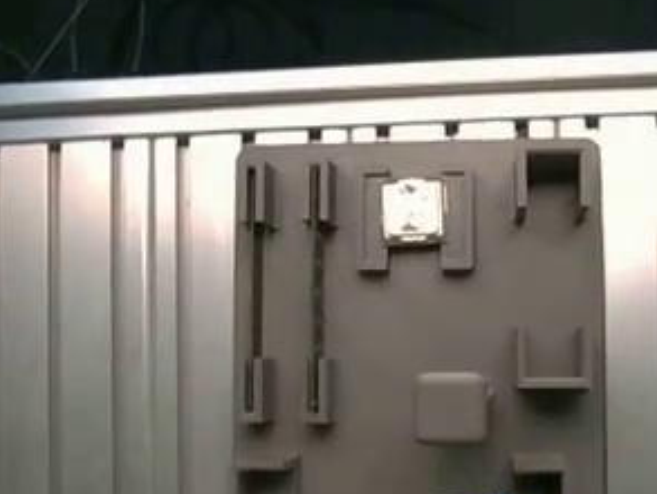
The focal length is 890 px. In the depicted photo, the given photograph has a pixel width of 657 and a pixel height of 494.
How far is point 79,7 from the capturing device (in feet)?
4.972

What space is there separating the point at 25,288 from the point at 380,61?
3.081 ft

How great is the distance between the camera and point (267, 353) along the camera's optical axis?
1.669 feet

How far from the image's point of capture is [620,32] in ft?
4.388

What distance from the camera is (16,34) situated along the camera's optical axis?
1.532m

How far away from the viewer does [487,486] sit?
47.3 cm

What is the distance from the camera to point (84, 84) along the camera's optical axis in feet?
1.859

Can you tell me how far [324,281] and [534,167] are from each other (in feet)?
0.436

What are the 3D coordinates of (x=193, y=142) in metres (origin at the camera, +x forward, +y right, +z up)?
(0.548, -0.078, 0.060)

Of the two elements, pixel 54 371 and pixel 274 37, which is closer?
pixel 54 371

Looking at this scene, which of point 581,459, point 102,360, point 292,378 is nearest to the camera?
point 581,459

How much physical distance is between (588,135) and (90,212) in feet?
0.969

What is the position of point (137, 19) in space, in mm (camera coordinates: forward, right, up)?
(1492, -294, 351)

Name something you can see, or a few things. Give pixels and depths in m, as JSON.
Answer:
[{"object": "grey fixture plate", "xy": [415, 340], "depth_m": 0.493}]

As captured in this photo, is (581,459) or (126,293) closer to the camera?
(581,459)

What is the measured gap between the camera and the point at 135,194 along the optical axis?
0.550m

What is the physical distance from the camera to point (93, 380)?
0.536 metres

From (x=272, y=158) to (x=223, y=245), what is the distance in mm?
58
